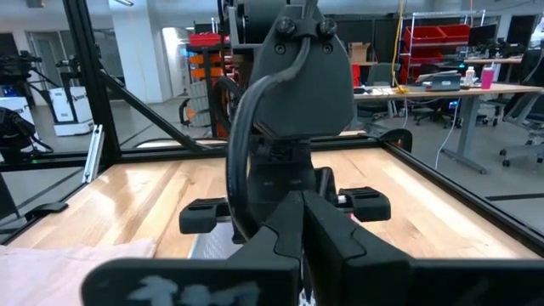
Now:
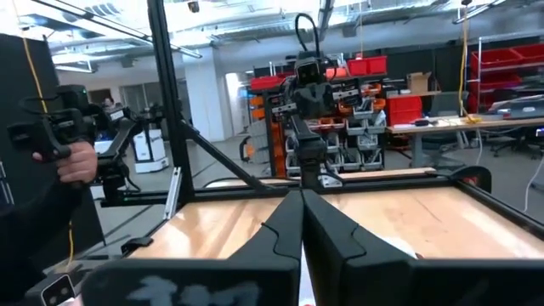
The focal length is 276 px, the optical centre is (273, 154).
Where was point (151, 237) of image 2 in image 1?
[66, 202]
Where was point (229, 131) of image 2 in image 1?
[168, 92]
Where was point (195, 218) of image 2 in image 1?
[121, 180]
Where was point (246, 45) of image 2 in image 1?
out of view
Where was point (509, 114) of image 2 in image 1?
[431, 86]
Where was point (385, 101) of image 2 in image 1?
hidden
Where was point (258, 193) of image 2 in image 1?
[193, 153]
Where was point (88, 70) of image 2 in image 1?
out of view
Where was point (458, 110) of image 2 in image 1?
[390, 81]
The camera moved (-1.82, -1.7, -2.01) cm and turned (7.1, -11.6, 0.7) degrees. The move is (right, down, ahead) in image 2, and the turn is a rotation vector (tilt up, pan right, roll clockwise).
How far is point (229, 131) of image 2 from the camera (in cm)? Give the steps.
Match in image 1: (168, 92)
Lens distortion: small
Without the rotation = (168, 92) rotated by (-7.1, 11.6, -0.7) degrees = (229, 130)
Parallax in y = 130 - 131 = -1 px, too small to triangulate
Depth by eye ≈ 513.8 cm
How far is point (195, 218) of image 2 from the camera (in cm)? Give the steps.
Match in image 1: (121, 180)
Lens distortion: small
Without the rotation = (121, 180) rotated by (-7.1, 11.6, -0.7) degrees = (186, 213)
Parallax in x = 186 - 195 = -9 px, too small to triangulate
Depth by eye ≈ 68.5 cm
